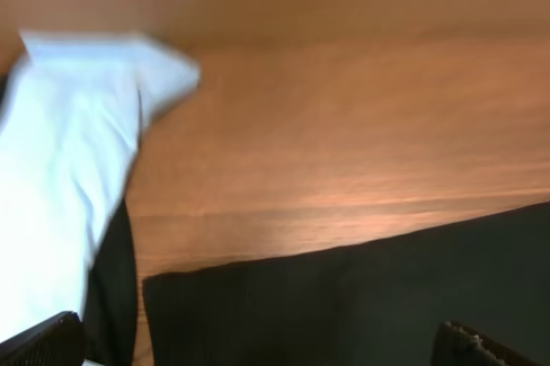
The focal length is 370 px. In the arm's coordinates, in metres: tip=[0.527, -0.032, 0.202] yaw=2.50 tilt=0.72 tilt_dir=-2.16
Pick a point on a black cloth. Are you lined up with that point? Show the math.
Black cloth: at (299, 330)
Going straight down, the gripper lands at: (270, 312)
Offset right in the image ≈ 0.022 m
Offset up in the image ≈ -0.013 m
Image right, in the arm's axes = (cos(yaw), sin(yaw)) = (cos(2.50), sin(2.50)) = (-0.801, 0.598)
Image up, in the arm's axes = (-sin(yaw), cos(yaw)) = (-0.598, -0.801)
Move = offset right × image right + offset up × image up = 0.022 × (-0.801, 0.598) + (-0.013) × (-0.598, -0.801) = (-0.010, 0.024) m
Target = tip + move = (0.527, -0.032) + (-0.010, 0.024) = (0.517, -0.008) m
Length of the move = √((-0.010)² + 0.024²) = 0.026 m
Lined up (within 0.02 m)? 0.026 ≥ 0.02, so no
